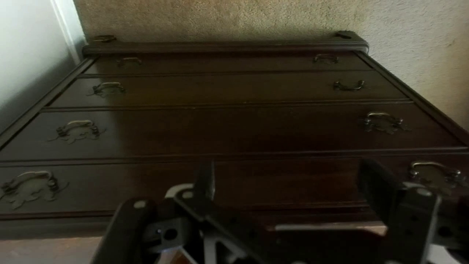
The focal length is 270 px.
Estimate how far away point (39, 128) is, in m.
0.50
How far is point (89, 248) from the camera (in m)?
0.31
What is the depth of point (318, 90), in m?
0.62
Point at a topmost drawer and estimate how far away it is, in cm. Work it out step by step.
Location: (214, 62)
Edge pixels: (92, 65), (362, 60)
Size in pixels = √((362 - 92)² + (65 - 60)²) = 270 px
Physical size ≈ 77.6 cm
Depth = focal length × physical size / size in pixels = 270 × 77.6 / 270 = 77.6 cm
